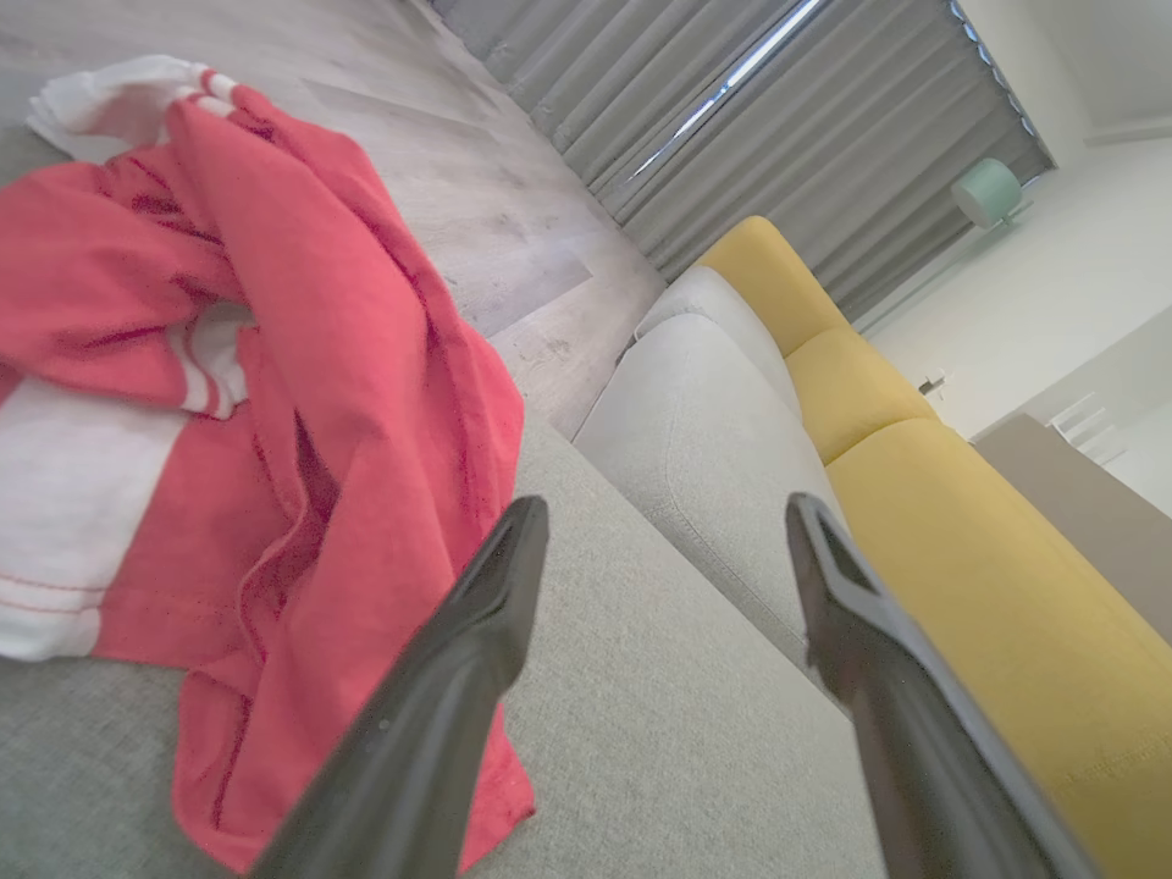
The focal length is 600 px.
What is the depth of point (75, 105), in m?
0.179
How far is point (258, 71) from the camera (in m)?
1.177
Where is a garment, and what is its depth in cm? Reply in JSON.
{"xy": [249, 368], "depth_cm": 17.4}
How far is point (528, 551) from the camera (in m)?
0.092
